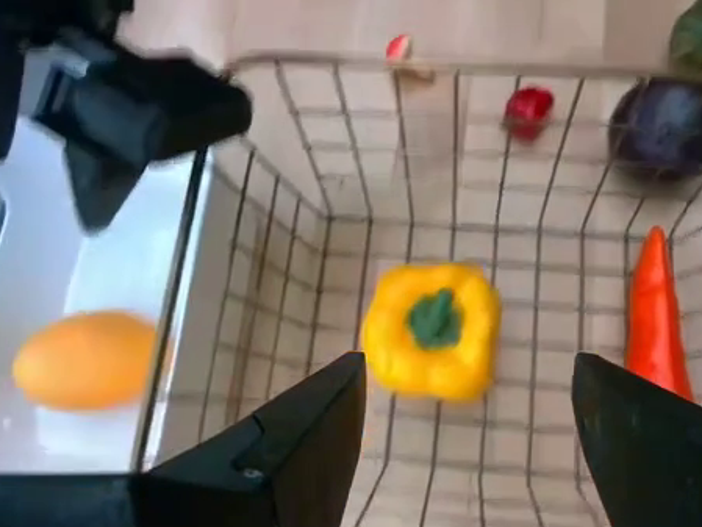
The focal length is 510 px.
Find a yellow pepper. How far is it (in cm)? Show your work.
Pixel: (430, 327)
Edges: (365, 321), (494, 336)
Size in pixels = √((494 − 365)² + (336 − 321)²) = 130 px
Real size ≈ 6.5 cm
Depth = focal length × real size / size in pixels = 510 × 6.5 / 130 = 25.5 cm
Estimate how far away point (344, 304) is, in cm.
33.3
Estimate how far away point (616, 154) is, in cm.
32.4
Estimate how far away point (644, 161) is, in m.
0.311
